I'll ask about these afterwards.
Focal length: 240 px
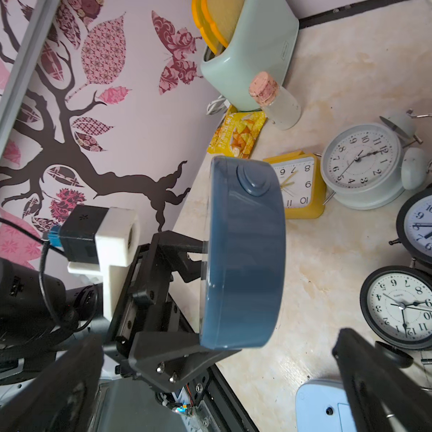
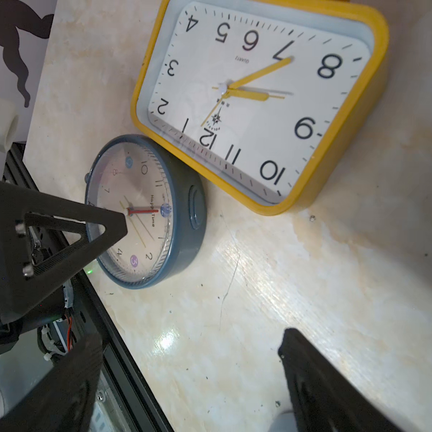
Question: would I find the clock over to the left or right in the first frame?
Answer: Right

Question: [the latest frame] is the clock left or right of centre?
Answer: Left

